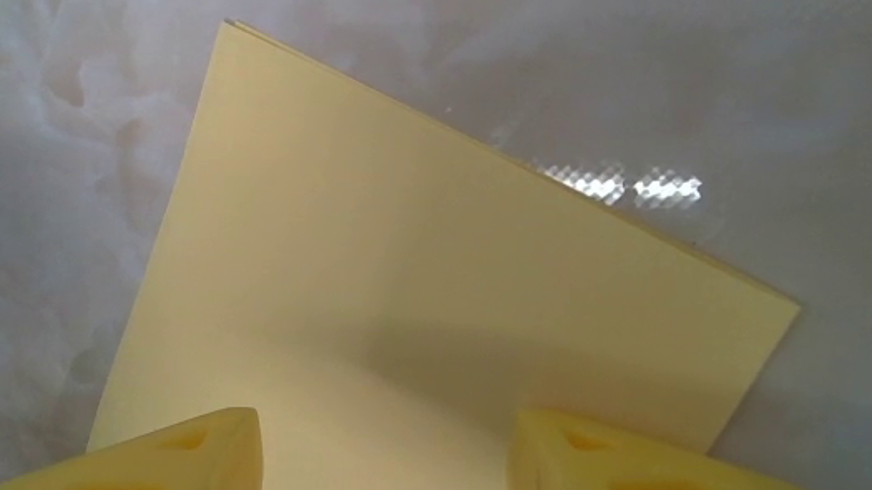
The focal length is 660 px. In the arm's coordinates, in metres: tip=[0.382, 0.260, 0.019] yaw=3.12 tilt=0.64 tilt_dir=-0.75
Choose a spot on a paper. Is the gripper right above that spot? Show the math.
Paper: at (367, 278)
Spot straight below the gripper: (419, 416)
Gap right in the image ≈ -0.008 m
Gap up in the image ≈ 0.021 m
Image right, in the arm's axes = (cos(yaw), sin(yaw)) = (cos(3.12), sin(3.12)) = (-1.000, 0.022)
Image up, in the arm's axes = (-sin(yaw), cos(yaw)) = (-0.022, -1.000)
Move = gap right × image right + gap up × image up = -0.008 × (-1.000, 0.022) + 0.021 × (-0.022, -1.000) = (0.008, -0.021) m
Goal = tip + move = (0.382, 0.260) + (0.008, -0.021) = (0.390, 0.239) m
Length of the move = √(0.008² + (-0.021)²) = 0.022 m
Lined up (within 0.02 m)? 0.022 ≥ 0.02, so no
